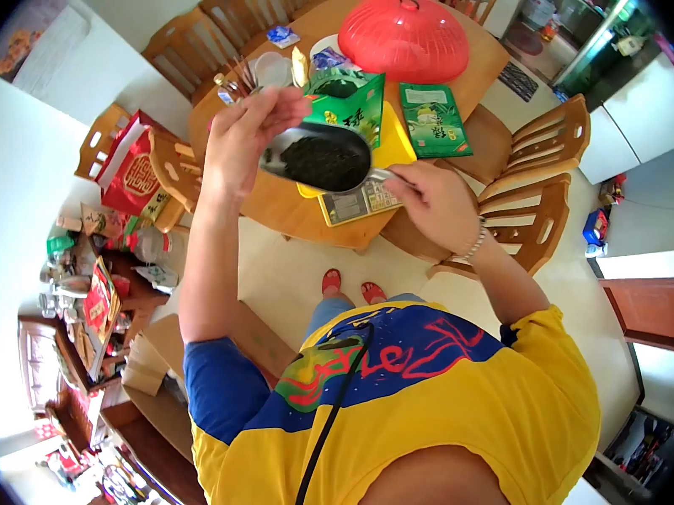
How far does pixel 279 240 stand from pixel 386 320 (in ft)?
3.941

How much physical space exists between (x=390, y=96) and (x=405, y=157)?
0.951 feet

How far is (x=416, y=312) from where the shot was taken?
0.392 m

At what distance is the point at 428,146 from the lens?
664 millimetres

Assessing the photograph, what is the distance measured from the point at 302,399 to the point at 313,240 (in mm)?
494

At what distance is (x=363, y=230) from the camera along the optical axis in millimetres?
679

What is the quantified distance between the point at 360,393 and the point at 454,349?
0.118 m

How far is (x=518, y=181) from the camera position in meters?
0.764

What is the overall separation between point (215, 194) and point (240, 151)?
4.7 centimetres

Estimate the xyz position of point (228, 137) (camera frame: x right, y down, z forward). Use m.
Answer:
(-0.097, -0.103, 0.201)

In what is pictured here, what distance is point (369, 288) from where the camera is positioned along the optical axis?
53.92 inches

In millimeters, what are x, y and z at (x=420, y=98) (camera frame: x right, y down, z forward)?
(264, -487, 681)

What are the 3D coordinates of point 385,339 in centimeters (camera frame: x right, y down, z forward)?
(6.8, 12.1, 34.2)

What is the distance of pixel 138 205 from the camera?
3.128 ft

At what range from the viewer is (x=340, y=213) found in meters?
0.656

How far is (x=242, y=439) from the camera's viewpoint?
0.171 m

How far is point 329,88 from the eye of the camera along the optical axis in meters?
0.384
